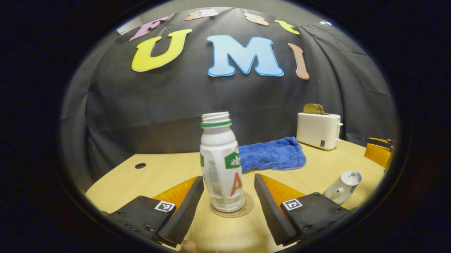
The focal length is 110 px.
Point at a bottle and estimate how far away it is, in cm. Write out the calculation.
Pixel: (221, 165)
Edges: (201, 166), (240, 159)
Apparent span = √((240 - 201)² + (166 - 159)²) = 40 px
Actual span ≈ 5.4 cm
Distance from the camera = focal length × actual span / apparent span = 110 × 5.4 / 40 = 14.8 cm
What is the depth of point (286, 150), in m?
0.390
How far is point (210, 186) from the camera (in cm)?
15.1
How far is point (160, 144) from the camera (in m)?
0.486
